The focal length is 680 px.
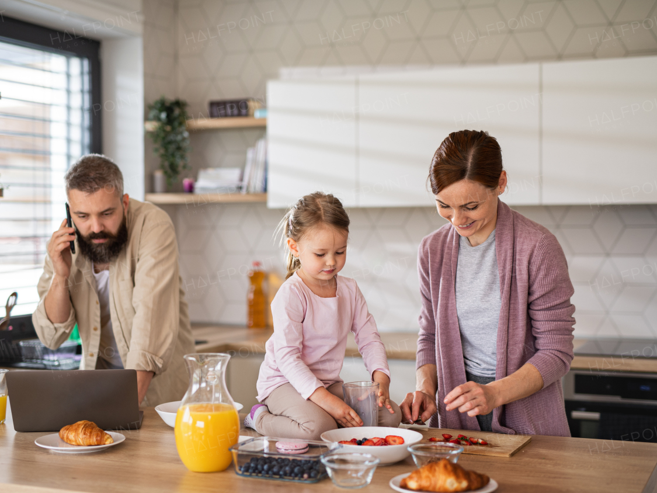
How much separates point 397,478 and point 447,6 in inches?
112

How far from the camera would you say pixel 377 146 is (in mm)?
3240

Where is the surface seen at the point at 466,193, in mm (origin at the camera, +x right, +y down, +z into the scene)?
(344, -133, 1695)

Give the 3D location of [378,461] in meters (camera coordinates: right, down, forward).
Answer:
(0.09, 0.38, 1.20)

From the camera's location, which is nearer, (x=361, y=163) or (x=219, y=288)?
(x=361, y=163)

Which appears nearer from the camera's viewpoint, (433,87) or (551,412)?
(551,412)

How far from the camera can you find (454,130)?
3107mm

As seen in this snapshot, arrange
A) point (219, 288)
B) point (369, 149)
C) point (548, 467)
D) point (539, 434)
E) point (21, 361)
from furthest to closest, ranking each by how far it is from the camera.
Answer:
point (219, 288) → point (369, 149) → point (21, 361) → point (539, 434) → point (548, 467)

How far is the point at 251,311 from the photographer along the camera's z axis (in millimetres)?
3844

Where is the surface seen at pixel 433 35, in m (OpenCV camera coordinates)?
(0.54, -1.09, 3.51)

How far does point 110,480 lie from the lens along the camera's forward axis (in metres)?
1.25

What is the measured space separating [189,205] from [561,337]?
2.75 meters

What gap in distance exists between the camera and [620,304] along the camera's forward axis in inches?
129

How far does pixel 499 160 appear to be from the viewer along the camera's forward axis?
173cm

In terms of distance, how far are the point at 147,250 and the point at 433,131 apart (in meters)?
1.58

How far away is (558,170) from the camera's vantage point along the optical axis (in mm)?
2997

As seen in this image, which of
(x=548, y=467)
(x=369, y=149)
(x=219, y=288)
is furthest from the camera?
(x=219, y=288)

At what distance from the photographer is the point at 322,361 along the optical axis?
1580 millimetres

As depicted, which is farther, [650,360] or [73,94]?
[73,94]

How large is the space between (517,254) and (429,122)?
1507mm

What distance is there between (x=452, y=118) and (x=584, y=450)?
1.94 m

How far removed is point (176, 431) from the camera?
51.6 inches

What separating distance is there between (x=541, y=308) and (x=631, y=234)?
177 centimetres
